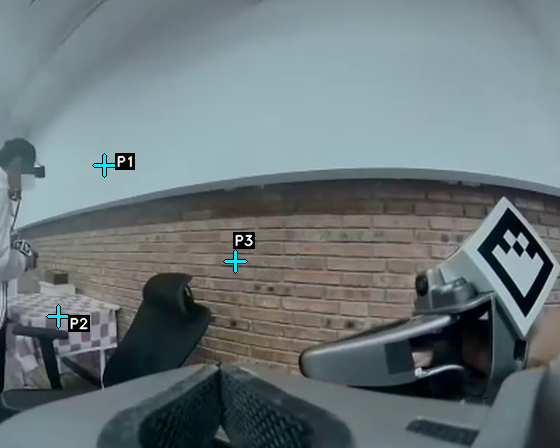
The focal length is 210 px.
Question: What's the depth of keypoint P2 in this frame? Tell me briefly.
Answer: Looks like 59.8 cm.

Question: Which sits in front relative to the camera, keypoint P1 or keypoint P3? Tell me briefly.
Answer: I'd say keypoint P3.

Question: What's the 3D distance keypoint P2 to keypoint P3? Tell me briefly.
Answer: About 96.4 cm apart.

